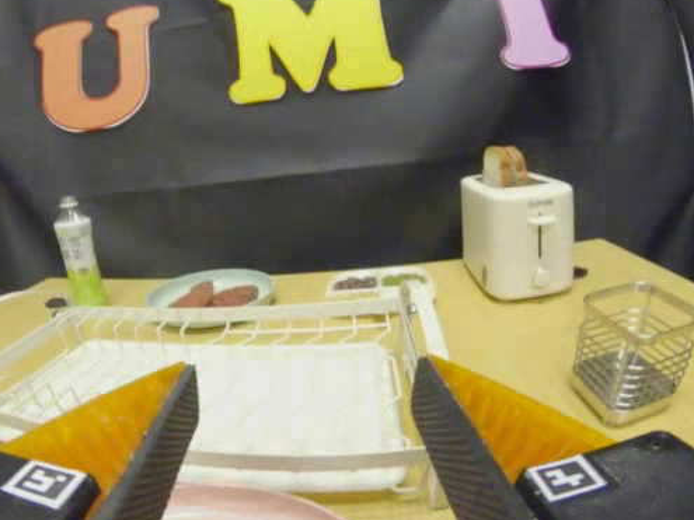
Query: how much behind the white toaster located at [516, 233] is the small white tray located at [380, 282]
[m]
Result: 0.165
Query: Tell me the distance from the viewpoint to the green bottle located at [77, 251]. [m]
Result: 0.607
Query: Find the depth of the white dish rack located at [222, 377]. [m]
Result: 0.444
